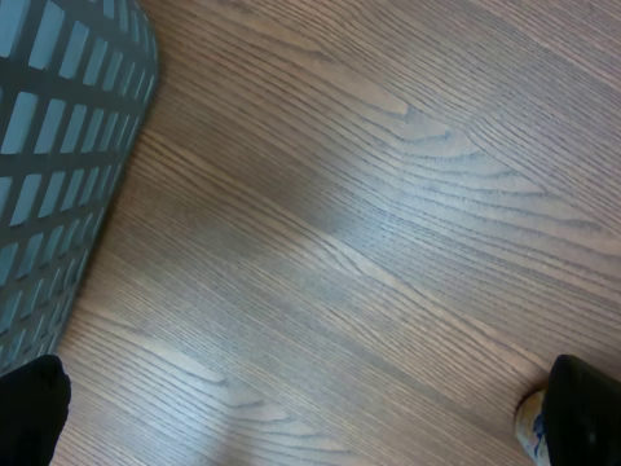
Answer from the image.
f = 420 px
camera-nearest of pixel 25,396 and pixel 211,317 ... pixel 25,396
range to pixel 69,373 ... 14.9 in
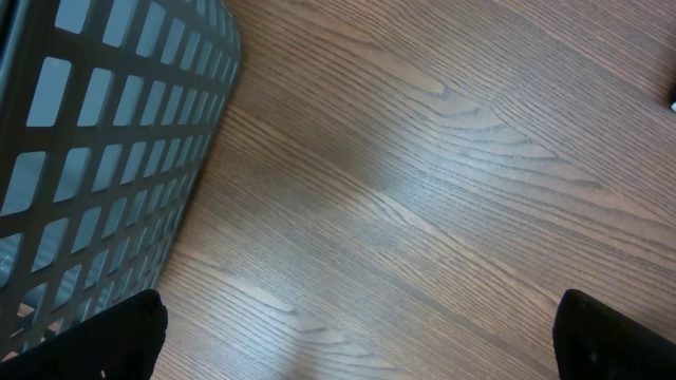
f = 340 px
camera-nearest of pixel 30,21 and pixel 304,92 ... pixel 30,21
range to pixel 495,126 ... 13.3 in
